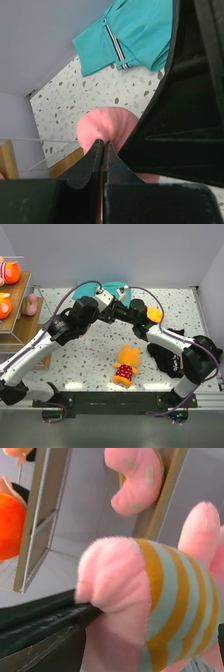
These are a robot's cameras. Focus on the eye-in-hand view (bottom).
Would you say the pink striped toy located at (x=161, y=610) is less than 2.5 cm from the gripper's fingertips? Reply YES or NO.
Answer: YES
